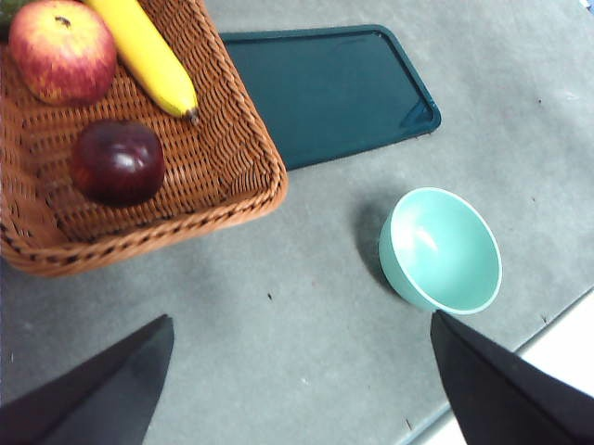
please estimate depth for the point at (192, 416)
About 11.7 inches from the camera.
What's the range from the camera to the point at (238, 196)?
13.5 inches.
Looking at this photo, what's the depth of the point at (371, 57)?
It's 20.8 inches away.
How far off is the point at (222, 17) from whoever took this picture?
I'd estimate 18.1 inches.
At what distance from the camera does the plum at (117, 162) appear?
The depth is 10.9 inches.
